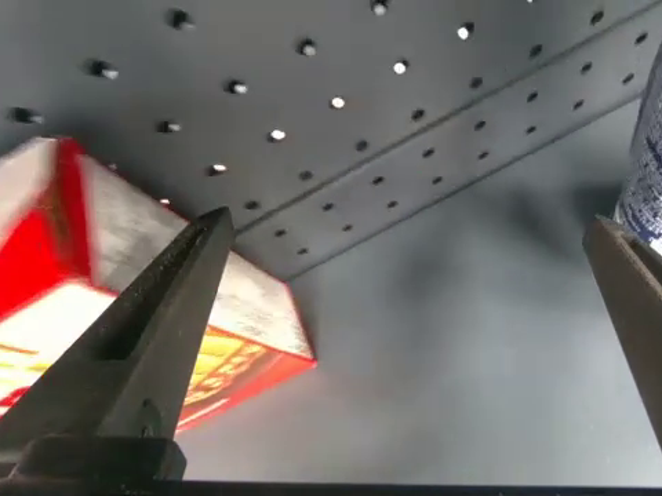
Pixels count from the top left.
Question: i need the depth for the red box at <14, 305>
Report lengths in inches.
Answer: The red box at <14, 305> sits about 4.1 in away.

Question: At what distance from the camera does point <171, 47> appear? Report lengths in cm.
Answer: Point <171, 47> sits about 12.3 cm away.

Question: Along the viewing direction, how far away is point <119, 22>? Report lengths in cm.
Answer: Approximately 11.4 cm.

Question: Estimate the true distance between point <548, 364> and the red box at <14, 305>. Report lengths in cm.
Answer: Roughly 18.0 cm in a straight line.

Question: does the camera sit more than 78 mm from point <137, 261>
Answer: Yes

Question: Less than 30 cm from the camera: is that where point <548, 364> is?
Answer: Yes

